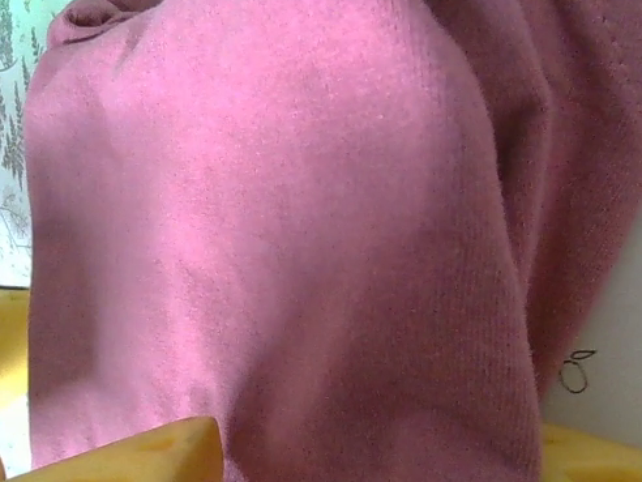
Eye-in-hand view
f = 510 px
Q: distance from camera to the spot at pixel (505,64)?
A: roughly 7.3 cm
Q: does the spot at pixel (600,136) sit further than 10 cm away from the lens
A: no
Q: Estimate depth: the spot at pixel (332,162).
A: roughly 6.9 cm
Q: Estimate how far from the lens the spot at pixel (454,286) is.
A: roughly 6.1 cm
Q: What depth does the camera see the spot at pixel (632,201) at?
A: roughly 7.6 cm
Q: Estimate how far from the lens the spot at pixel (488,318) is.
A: roughly 6.1 cm
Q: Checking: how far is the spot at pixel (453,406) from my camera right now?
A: roughly 6.5 cm
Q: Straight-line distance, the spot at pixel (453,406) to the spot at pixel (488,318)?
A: roughly 1.3 cm
